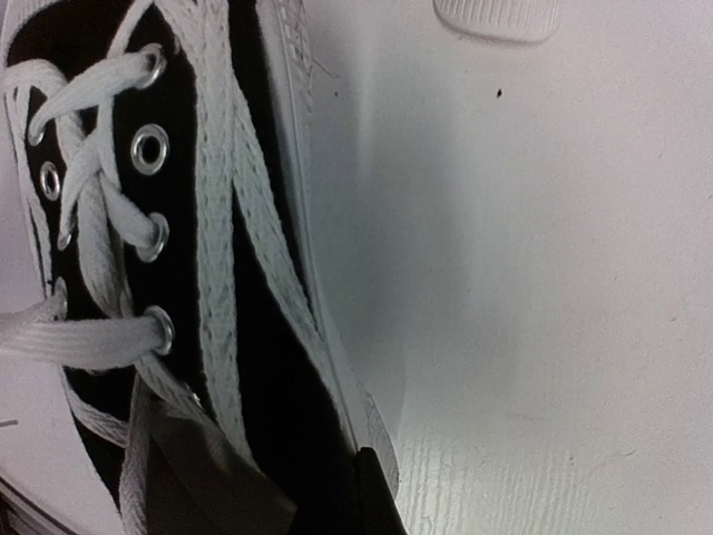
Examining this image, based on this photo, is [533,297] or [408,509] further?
[533,297]

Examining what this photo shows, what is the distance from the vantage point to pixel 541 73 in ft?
0.588

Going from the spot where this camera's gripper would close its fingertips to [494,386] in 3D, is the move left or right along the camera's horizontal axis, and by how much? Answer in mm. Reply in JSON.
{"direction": "right", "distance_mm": 67}

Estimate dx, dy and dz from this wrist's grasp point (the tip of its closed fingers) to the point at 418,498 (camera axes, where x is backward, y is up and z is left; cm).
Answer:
(-7.3, -6.4, -3.3)

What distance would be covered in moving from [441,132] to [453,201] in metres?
0.038

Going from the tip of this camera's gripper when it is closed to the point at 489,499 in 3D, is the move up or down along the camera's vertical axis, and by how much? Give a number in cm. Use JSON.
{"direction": "down", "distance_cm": 6.5}

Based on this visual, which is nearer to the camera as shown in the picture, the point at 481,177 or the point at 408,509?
the point at 408,509

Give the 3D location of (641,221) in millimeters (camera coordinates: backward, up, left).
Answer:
(-160, 25, -153)

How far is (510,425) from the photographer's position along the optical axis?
16.3 centimetres

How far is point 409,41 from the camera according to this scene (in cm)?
19.7

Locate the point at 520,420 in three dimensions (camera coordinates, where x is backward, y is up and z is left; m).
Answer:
(-0.162, -0.073, -0.083)

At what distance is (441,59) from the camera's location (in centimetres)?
19.2

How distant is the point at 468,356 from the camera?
17.2 centimetres

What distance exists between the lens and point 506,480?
160 millimetres

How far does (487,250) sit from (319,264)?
0.083 meters

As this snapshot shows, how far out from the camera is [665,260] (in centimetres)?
15.5

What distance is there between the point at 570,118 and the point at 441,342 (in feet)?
0.456

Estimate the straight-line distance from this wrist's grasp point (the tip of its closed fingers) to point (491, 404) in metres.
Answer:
0.099

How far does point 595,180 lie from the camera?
16.8cm

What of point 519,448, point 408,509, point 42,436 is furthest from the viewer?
point 42,436

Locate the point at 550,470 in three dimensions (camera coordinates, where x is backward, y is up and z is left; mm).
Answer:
(-155, -101, -101)

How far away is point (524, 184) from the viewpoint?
17.5cm

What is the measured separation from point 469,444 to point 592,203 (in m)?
0.135

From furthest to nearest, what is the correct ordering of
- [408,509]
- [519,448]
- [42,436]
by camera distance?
[42,436]
[519,448]
[408,509]

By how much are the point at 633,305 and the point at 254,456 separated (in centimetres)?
18.4

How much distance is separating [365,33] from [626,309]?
0.212 meters

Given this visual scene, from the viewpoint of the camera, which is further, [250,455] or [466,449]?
[466,449]
